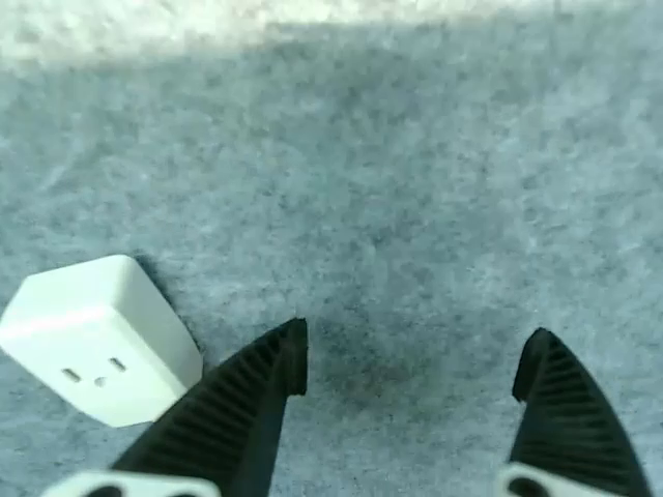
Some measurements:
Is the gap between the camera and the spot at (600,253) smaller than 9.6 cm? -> No.
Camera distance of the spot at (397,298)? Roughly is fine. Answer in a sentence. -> The spot at (397,298) has a depth from the camera of 14 cm.
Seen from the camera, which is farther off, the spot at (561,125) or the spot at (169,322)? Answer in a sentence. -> In terms of distance to the camera, between the spot at (561,125) and the spot at (169,322) the larger belongs to the spot at (169,322).
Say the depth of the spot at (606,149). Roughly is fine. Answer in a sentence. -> The spot at (606,149) sits 11 cm from the camera.
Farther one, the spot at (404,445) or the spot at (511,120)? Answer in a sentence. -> For the spot at (404,445) versus the spot at (511,120), the deeper object is the spot at (404,445).
